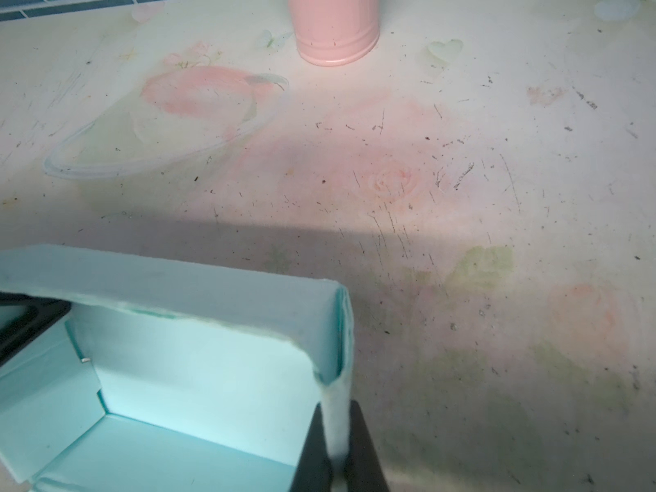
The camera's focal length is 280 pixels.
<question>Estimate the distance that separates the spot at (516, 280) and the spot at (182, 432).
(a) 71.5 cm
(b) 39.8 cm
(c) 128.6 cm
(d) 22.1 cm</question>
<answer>(d) 22.1 cm</answer>
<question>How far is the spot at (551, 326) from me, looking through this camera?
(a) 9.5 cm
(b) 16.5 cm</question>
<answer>(b) 16.5 cm</answer>
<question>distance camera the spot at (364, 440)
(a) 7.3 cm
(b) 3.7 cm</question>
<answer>(a) 7.3 cm</answer>
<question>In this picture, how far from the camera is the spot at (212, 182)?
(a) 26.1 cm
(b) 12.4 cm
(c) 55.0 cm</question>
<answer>(a) 26.1 cm</answer>
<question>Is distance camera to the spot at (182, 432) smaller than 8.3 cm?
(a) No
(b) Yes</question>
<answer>(a) No</answer>
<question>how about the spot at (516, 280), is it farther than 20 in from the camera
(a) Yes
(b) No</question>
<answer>(b) No</answer>
